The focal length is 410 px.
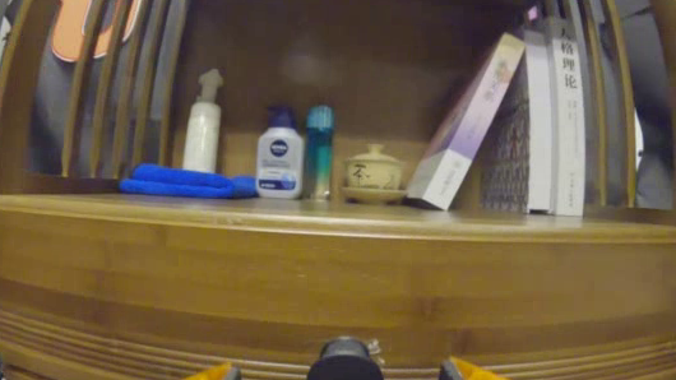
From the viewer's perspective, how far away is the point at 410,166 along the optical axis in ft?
1.821

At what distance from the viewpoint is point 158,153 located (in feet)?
1.762

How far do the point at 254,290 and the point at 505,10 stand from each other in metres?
0.591

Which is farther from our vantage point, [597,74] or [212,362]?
[597,74]

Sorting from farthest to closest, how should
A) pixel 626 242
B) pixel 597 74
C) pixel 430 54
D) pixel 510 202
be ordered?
pixel 430 54, pixel 510 202, pixel 597 74, pixel 626 242

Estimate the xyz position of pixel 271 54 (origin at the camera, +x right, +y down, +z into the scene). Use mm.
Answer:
(-96, -225, 558)

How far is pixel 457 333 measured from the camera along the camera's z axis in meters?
0.213

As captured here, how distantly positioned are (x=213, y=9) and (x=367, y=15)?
9.32 inches

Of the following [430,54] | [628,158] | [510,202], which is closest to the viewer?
[628,158]

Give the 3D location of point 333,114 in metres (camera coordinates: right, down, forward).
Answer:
(-0.006, -0.114, 0.529)

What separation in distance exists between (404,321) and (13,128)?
0.315 metres

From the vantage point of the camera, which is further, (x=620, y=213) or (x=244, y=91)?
(x=244, y=91)

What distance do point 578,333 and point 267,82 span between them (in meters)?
0.512

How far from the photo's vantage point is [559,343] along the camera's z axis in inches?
8.28

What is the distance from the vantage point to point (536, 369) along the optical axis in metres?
0.208

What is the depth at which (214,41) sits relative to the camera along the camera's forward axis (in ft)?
1.831

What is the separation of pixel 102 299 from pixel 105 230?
4.9 centimetres

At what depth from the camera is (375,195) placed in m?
0.481

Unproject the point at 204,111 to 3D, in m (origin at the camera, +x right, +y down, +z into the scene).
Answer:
(-0.176, -0.120, 0.515)

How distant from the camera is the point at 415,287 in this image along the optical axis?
0.701ft

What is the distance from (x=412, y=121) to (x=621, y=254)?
0.388m

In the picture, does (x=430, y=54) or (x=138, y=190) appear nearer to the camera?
(x=138, y=190)

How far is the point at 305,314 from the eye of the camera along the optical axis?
21.5 centimetres
